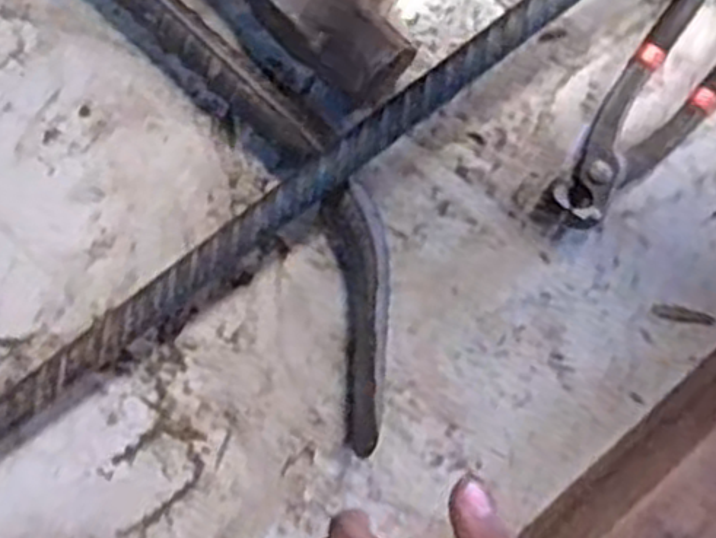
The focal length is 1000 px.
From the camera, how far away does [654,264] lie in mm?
546

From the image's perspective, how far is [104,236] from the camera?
509 mm

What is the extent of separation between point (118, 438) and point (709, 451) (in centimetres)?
26.6

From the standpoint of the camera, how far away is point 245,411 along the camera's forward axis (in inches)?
20.13

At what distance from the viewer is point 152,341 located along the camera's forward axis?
0.51 meters

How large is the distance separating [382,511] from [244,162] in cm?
18.8

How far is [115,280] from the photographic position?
0.51 m

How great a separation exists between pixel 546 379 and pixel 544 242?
0.228 feet

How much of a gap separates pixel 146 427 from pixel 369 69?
0.21 meters

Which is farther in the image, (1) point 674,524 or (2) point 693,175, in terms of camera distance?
(2) point 693,175

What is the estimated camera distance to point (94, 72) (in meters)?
0.52

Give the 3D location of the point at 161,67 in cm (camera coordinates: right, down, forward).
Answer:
(-10.6, -10.8, 52.4)

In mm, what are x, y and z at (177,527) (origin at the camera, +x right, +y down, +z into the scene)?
(-90, 127, 501)

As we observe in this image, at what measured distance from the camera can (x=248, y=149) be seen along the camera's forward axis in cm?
52.6

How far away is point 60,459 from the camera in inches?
19.47

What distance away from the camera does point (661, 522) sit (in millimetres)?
409

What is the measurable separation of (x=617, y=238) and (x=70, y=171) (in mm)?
287

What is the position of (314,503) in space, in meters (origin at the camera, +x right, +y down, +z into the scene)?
(-0.023, 0.115, 0.513)
